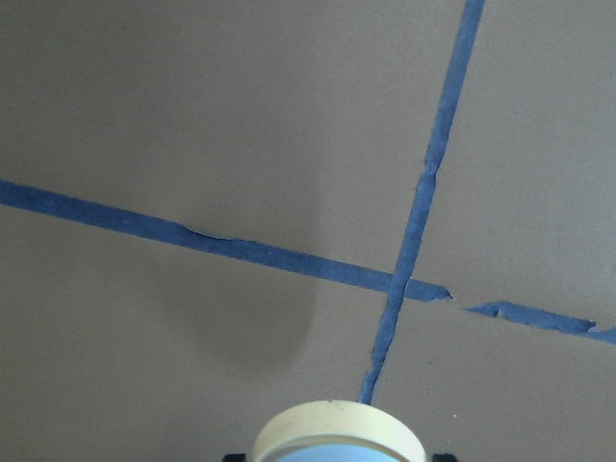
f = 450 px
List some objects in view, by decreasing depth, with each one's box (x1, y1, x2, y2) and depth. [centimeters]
1. blue tape strip: [466, 301, 616, 345], 25.1 cm
2. blue tape strip: [359, 0, 484, 404], 22.7 cm
3. blue tape strip: [0, 180, 449, 301], 19.3 cm

